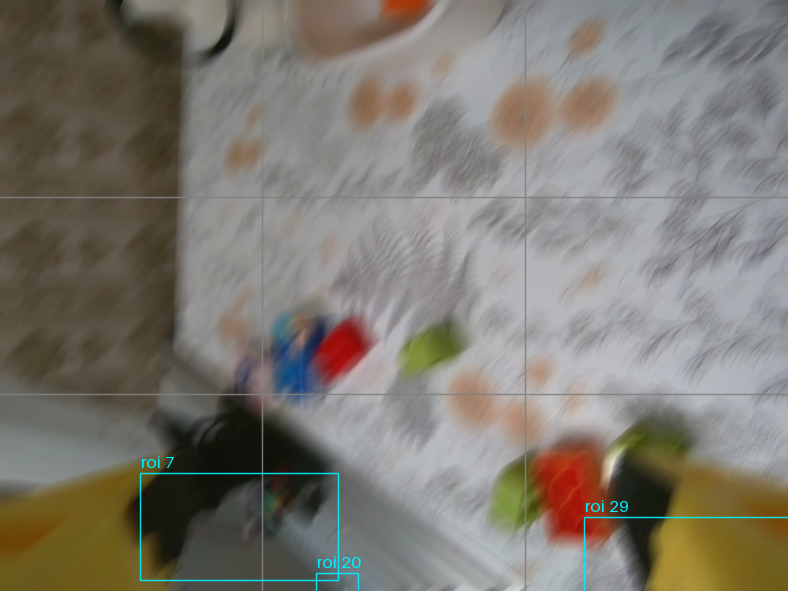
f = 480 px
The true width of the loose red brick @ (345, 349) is 1.4 inches.
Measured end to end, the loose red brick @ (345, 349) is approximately 2.0 inches.
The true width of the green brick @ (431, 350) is 0.9 inches.
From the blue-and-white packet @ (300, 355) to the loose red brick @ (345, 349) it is 2.1 inches.
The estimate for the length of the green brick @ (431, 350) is 1.8 inches.
